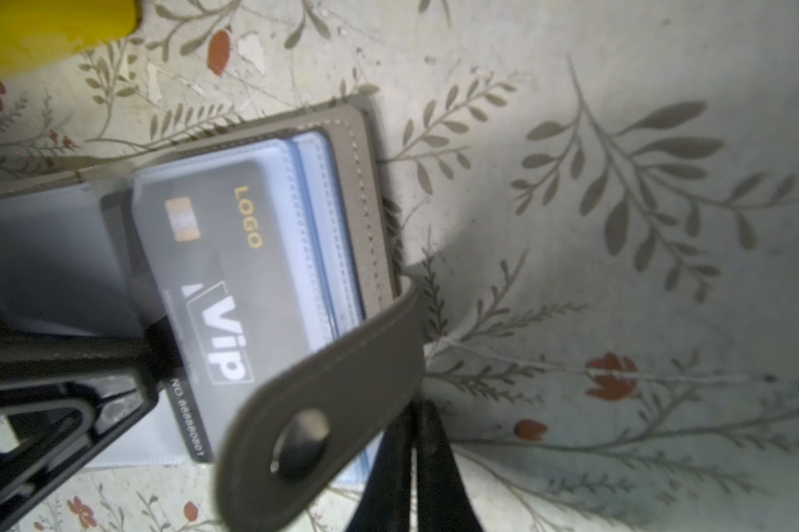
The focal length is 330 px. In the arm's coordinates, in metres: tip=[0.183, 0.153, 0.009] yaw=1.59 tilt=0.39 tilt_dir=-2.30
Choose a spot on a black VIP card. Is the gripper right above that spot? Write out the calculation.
Black VIP card: pixel (216, 270)
Where the gripper would land: (416, 412)
Error right in the image ~ -0.053 m
Error up in the image ~ 0.040 m
Image right, in the arm's axes = (cos(yaw), sin(yaw)) = (cos(1.59), sin(1.59)) = (-0.019, 1.000)
Image up, in the arm's axes = (-sin(yaw), cos(yaw)) = (-1.000, -0.019)
Move = error right * image right + error up * image up = -0.053 * (-0.019, 1.000) + 0.040 * (-1.000, -0.019) = (-0.039, -0.054) m
New position = tip + move = (0.183, 0.153) + (-0.039, -0.054) = (0.144, 0.099) m
Length of the move = sqrt((-0.039)**2 + (-0.054)**2) = 0.067 m
Lined up (within 0.02 m)? 0.067 >= 0.02, so no
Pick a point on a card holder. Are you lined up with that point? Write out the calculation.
Card holder: pixel (364, 189)
Where the gripper would land: (416, 412)
Error right in the image ~ -0.011 m
Error up in the image ~ 0.061 m
Image right, in the arm's axes = (cos(yaw), sin(yaw)) = (cos(1.59), sin(1.59)) = (-0.019, 1.000)
Image up, in the arm's axes = (-sin(yaw), cos(yaw)) = (-1.000, -0.019)
Move = error right * image right + error up * image up = -0.011 * (-0.019, 1.000) + 0.061 * (-1.000, -0.019) = (-0.061, -0.012) m
New position = tip + move = (0.183, 0.153) + (-0.061, -0.012) = (0.122, 0.141) m
Length of the move = sqrt((-0.061)**2 + (-0.012)**2) = 0.062 m
Lined up (within 0.02 m)? 0.062 >= 0.02, so no
